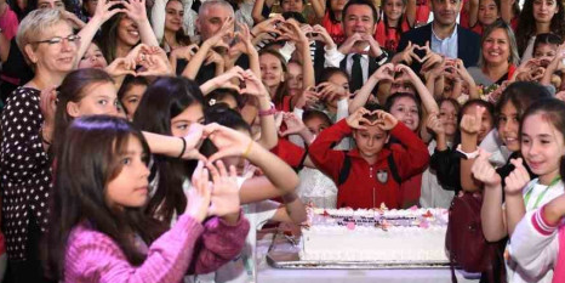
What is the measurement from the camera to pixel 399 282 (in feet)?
10.6

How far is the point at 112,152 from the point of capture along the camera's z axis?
2257 mm

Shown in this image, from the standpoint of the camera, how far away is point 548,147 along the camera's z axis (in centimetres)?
299

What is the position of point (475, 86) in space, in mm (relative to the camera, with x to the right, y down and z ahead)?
(1148, -324, 4935)

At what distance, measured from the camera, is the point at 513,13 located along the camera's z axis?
8.23m

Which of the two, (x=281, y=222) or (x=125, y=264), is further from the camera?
(x=281, y=222)

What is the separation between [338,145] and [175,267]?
2662 millimetres

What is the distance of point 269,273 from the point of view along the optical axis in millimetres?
3257

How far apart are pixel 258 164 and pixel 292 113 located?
1.86 m

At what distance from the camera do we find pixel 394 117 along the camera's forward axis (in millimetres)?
4210

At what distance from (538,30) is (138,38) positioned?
2.98 meters

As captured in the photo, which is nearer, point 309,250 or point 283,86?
point 309,250

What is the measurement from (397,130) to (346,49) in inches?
59.6

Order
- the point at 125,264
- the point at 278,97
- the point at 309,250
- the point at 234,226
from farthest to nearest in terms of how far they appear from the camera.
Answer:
the point at 278,97
the point at 309,250
the point at 234,226
the point at 125,264

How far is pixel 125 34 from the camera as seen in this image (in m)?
4.81

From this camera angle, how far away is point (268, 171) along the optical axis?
8.76 feet

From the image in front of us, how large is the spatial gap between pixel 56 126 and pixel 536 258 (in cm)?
175

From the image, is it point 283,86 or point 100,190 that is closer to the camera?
point 100,190

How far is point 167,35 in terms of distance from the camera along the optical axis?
5608 mm

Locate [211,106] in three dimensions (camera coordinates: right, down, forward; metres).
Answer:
(-0.29, -0.14, 3.38)

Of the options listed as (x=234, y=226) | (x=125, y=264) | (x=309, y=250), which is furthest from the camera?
(x=309, y=250)

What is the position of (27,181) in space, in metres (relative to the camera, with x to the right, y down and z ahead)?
(-1.05, 0.16, 3.45)

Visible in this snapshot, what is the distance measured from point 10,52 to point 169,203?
311 centimetres
